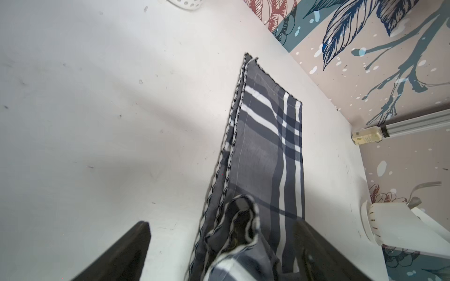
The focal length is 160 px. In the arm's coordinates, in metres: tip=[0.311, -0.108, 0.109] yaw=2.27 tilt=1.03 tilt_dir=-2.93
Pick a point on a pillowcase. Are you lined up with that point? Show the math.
Pillowcase: at (265, 146)
Where the gripper would land, going straight down: (168, 218)
Gap right in the image ≈ 0.167 m
Gap up in the image ≈ 0.108 m
Image right, in the arm's axes = (cos(yaw), sin(yaw)) = (cos(2.27), sin(2.27)) = (-0.644, 0.765)
Image up, in the arm's axes = (-sin(yaw), cos(yaw)) = (-0.765, -0.644)
Move = gap right × image right + gap up × image up = 0.167 × (-0.644, 0.765) + 0.108 × (-0.765, -0.644) = (-0.190, 0.058) m
Target = tip + move = (0.311, -0.108) + (-0.190, 0.058) = (0.121, -0.050) m
Distance to move = √((-0.190)² + 0.058²) = 0.199 m
Lined up (within 0.02 m)? 0.199 ≥ 0.02, so no
